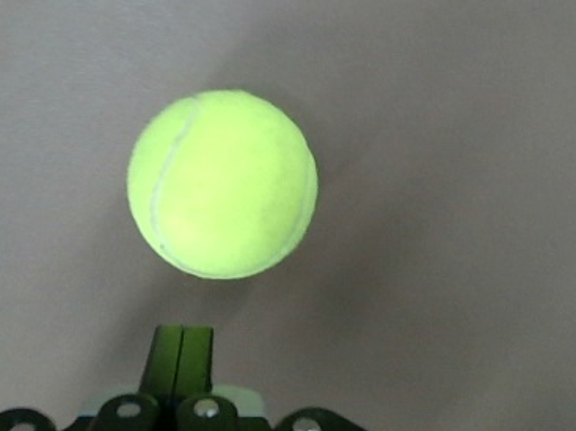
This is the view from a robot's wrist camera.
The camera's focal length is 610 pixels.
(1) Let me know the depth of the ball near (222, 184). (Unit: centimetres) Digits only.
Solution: 17.1
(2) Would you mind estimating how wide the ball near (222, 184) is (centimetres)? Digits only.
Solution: 5.8
